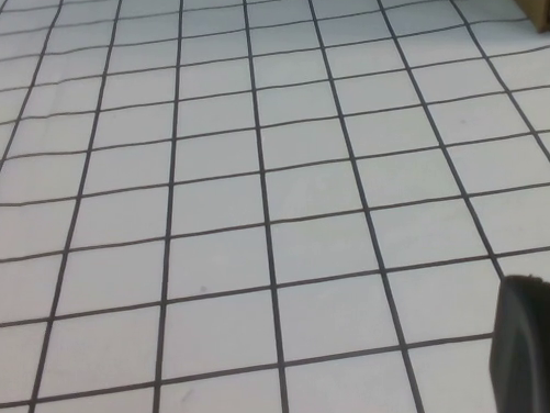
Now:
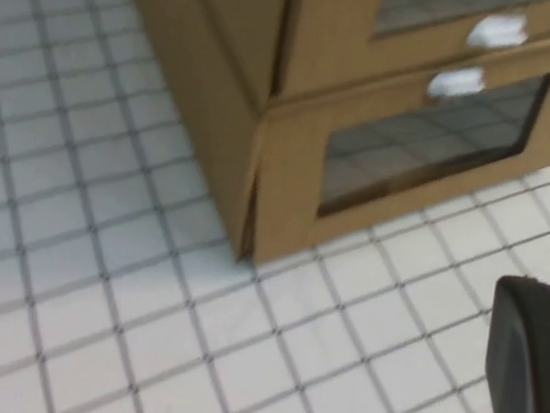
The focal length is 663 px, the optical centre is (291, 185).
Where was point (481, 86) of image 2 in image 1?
out of view
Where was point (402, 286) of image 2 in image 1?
out of view
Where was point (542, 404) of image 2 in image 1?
on the gripper
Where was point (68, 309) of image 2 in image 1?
[360, 56]
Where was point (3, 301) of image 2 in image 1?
[299, 50]
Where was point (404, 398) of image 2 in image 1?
out of view
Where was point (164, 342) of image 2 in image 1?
[459, 80]
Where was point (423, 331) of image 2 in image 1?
out of view
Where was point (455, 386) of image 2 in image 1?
out of view
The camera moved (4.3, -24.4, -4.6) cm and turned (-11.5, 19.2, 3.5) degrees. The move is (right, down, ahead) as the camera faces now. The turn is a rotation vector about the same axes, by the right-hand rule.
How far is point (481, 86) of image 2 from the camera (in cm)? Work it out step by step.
Same point in image 1: out of view, so can't triangulate
Depth by eye ≈ 41.3 cm
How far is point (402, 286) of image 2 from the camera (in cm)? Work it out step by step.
Same point in image 1: out of view, so can't triangulate
Depth by eye ≈ 47.4 cm
